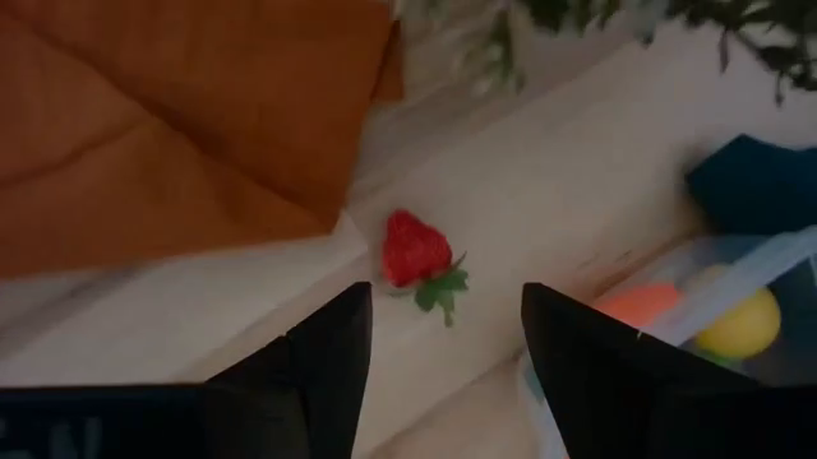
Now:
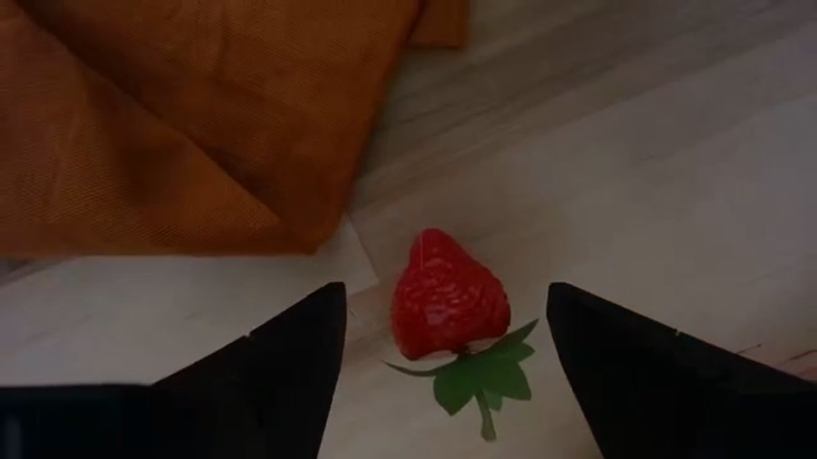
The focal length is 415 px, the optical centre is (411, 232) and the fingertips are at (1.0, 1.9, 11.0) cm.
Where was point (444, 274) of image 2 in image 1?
[410, 235]
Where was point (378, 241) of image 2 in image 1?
[365, 223]
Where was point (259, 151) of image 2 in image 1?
[288, 177]
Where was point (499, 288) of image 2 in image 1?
[444, 240]
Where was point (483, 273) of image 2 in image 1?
[433, 232]
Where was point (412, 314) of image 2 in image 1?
[397, 261]
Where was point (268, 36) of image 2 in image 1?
[286, 107]
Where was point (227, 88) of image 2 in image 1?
[264, 142]
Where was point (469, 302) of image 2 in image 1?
[427, 250]
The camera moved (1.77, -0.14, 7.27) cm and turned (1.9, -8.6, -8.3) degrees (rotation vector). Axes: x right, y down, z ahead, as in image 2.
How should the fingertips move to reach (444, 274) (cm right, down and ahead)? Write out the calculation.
In image 1: (410, 235)
Lens distortion: small
Corrected for the turn = (410, 235) rotated by (-1.9, 8.6, 8.3) degrees = (471, 253)
Shift in x = 471 - 444 = 27 px
Pixels from centre = 471 - 411 = 60 px
Depth = (focal length × move right - pixels from centre × move ahead) / shift = (415 × 1.77 - 60 × 7.27) / 27 = (734.55 - 436.2) / 27 = 298.35 / 27 = 11.1 cm
Right of the camera = (x - centre x) × depth / focal length = (444 - 411) × 11.1 / 415 = 0.9 cm
Down from the camera = (y - centre y) × depth / focal length = (274 - 232) × 11.1 / 415 = 1.1 cm
Offset = (right, down, depth) - fingertips = (0.9, 1.1, 11.1) - (1.0, 1.9, 11.0) = (-0.1, -0.8, 0.1) cm
Between the fingers? yes
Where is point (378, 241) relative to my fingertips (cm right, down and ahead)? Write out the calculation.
In image 1: (365, 223)
Lens distortion: small
Corrected for the turn = (365, 223) rotated by (-1.9, 8.6, 8.3) degrees = (428, 235)
Shift in x = 428 - 378 = 50 px
Pixels from centre = 428 - 411 = 17 px
Depth = (focal length × move right - pixels from centre × move ahead) / shift = (415 × 1.77 - 17 × 7.27) / 50 = (734.55 - 123.59) / 50 = 610.96 / 50 = 12.2 cm
Right of the camera = (x - centre x) × depth / focal length = (378 - 411) × 12.2 / 415 = -1.0 cm
Down from the camera = (y - centre y) × depth / focal length = (241 - 232) × 12.2 / 415 = 0.3 cm
Offset = (right, down, depth) - fingertips = (-1.0, 0.3, 12.2) - (1.0, 1.9, 11.0) = (-2.0, -1.6, 1.2) cm
Between the fingers? no
